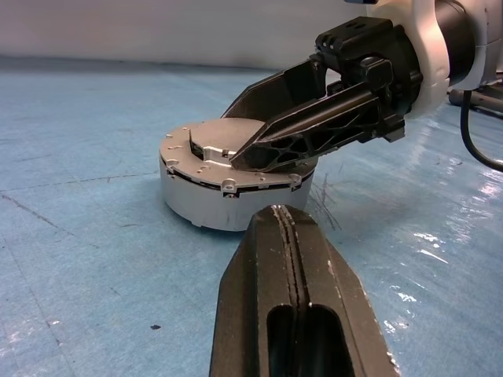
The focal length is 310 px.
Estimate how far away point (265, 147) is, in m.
0.15
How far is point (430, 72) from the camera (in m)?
0.15
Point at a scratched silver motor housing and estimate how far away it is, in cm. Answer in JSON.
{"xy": [217, 196], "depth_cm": 15.6}
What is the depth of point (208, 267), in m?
0.15
